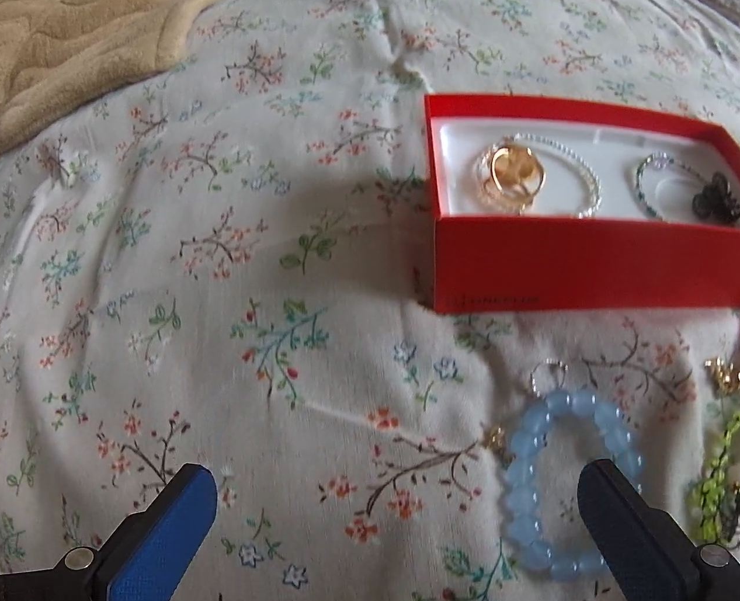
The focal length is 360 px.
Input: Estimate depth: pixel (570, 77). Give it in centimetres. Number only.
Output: 28.3
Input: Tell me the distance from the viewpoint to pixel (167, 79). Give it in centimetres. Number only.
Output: 32.7
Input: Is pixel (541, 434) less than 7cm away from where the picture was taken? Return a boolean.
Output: false
